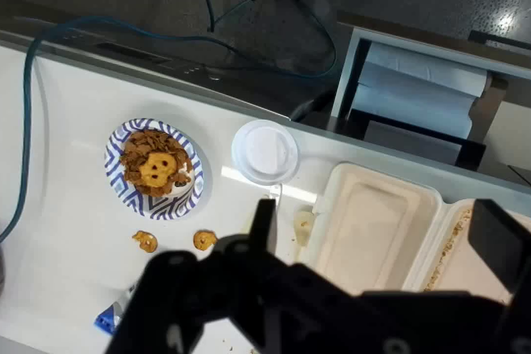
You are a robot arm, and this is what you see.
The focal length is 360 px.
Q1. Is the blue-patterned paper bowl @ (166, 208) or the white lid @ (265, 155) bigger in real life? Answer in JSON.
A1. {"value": "blue-patterned paper bowl"}

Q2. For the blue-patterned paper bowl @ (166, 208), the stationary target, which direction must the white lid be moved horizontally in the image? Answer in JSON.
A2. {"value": "left"}

